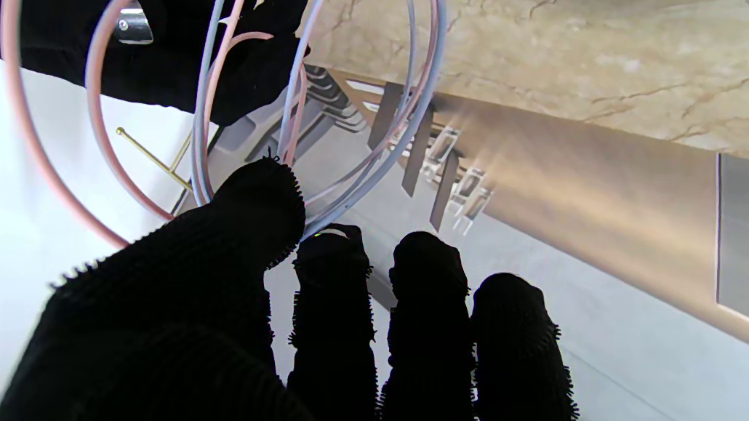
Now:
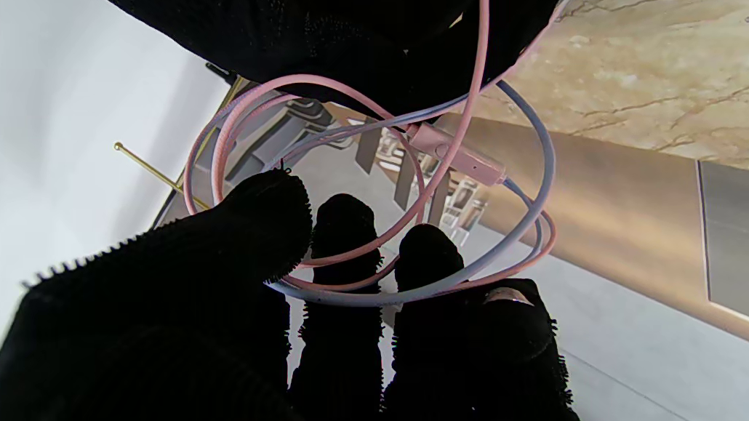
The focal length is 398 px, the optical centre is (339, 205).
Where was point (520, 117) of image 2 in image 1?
[528, 103]
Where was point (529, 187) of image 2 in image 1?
[537, 175]
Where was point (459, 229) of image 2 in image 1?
[464, 217]
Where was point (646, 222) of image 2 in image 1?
[657, 217]
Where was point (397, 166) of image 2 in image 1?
[408, 152]
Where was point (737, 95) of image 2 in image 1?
[747, 83]
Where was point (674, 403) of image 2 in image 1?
[670, 407]
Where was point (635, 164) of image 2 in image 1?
[649, 155]
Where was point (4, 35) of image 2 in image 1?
hidden
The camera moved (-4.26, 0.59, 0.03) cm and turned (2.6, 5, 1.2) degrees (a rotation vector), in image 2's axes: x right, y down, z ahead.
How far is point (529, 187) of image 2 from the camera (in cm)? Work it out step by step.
In image 1: (537, 175)
Lens distortion: small
Without the rotation = (537, 175) rotated by (-2.6, -5, -1.2) degrees = (494, 190)
Parallax in x = 494 - 529 = -35 px
Pixels from centre = 494 - 339 = 155 px
Depth = (focal length * move right - pixels from centre * move ahead) / parallax = (398 * (-4.26) - 155 * 0.03) / (-35) = (-1695.48 - 4.65) / (-35) = -1700.13 / (-35) = 48.6 cm
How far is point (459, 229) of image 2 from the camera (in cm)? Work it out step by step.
In image 1: (464, 217)
Lens distortion: small
Without the rotation = (464, 217) rotated by (-2.6, -5, -1.2) degrees = (427, 232)
Parallax in x = 427 - 459 = -32 px
Pixels from centre = 427 - 339 = 88 px
Depth = (focal length * move right - pixels from centre * move ahead) / parallax = (398 * (-4.26) - 88 * 0.03) / (-32) = (-1695.48 - 2.64) / (-32) = -1698.12 / (-32) = 53.1 cm
